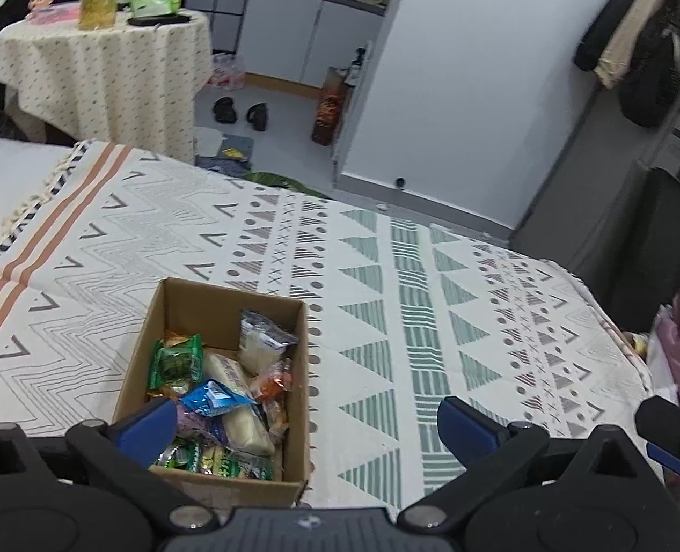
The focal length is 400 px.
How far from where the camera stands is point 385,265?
0.669 m

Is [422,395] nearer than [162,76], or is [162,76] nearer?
[422,395]

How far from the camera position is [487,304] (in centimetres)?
66.7

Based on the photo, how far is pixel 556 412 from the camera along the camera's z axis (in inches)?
20.64

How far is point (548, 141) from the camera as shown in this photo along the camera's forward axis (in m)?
1.548

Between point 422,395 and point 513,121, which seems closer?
point 422,395

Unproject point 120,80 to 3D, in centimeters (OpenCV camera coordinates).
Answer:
(-45.6, -43.0, 68.5)

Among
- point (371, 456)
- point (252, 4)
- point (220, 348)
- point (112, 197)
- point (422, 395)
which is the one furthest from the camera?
point (252, 4)

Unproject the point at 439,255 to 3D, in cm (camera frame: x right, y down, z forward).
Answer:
(18.8, -4.0, 73.5)

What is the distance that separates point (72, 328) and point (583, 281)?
1.019m

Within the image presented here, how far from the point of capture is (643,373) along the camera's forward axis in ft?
1.911

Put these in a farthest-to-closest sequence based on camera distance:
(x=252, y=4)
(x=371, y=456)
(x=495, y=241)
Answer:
(x=252, y=4)
(x=495, y=241)
(x=371, y=456)

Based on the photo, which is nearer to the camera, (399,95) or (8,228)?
(8,228)

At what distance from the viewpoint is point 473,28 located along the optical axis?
1261 millimetres

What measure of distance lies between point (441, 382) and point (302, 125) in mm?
1968

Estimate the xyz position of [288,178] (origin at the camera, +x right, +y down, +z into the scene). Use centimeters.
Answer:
(-22.2, -43.1, 171.1)

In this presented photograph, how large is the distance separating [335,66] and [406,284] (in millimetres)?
2323

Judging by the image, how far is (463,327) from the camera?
60.6cm

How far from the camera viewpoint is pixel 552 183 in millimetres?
1623

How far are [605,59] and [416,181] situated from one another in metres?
1.005

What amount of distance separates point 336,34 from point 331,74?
43.2cm

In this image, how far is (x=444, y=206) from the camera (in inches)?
70.01

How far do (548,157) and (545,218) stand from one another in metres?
0.283
